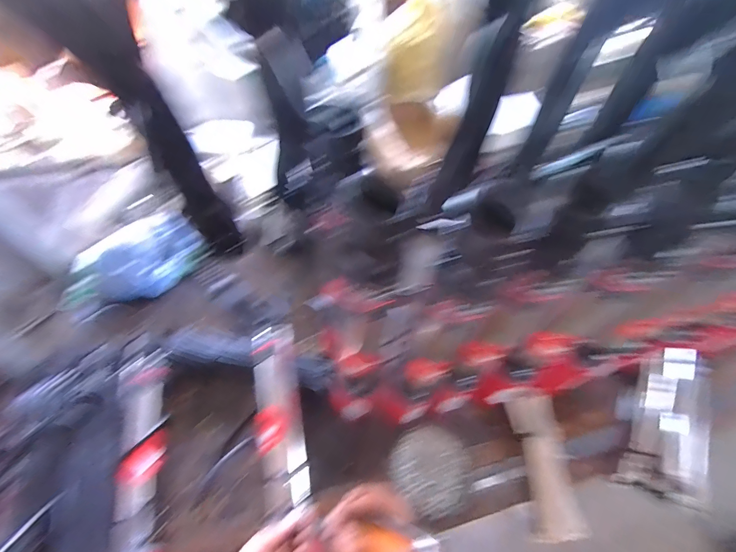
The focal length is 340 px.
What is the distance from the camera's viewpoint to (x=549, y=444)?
0.625 metres

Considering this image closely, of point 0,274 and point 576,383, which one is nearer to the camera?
point 576,383

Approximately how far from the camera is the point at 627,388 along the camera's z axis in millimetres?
681

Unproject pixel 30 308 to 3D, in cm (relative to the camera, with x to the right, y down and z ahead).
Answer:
(-77.5, 7.5, 78.8)

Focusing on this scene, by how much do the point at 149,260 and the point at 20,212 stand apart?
504mm

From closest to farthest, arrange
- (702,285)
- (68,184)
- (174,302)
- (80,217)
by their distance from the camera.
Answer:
1. (702,285)
2. (174,302)
3. (80,217)
4. (68,184)

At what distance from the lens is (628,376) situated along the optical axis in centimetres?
69.6

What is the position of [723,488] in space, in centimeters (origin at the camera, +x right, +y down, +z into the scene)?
(134.3, 80.3, 129.6)

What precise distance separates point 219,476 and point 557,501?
0.574 m

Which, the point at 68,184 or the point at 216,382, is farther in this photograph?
the point at 68,184

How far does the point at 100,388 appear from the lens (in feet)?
1.973

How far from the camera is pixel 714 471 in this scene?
4.298 ft

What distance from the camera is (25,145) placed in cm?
181.5

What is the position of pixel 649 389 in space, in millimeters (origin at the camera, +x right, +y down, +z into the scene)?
(547, 220, 668)

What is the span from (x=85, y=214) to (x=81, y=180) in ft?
0.916

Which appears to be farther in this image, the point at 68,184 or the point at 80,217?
the point at 68,184

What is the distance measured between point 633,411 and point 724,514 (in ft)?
4.138

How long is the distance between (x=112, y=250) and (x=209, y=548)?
63.0cm

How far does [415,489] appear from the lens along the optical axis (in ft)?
1.854

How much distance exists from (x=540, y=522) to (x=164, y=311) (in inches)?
32.26

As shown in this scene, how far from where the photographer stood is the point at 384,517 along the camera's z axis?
13.51 inches

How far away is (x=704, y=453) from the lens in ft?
1.948

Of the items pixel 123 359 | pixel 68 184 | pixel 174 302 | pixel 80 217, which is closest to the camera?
pixel 123 359
